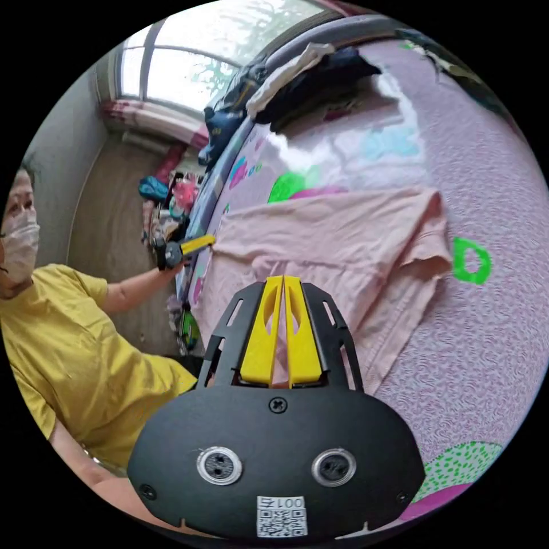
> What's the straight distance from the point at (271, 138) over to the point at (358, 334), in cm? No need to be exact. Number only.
60
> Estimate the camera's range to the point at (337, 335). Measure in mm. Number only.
74
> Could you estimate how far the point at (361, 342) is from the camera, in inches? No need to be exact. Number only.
6
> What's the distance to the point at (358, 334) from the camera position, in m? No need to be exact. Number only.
0.15
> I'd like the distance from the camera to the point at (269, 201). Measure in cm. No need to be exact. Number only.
34
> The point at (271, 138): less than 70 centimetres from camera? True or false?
True.
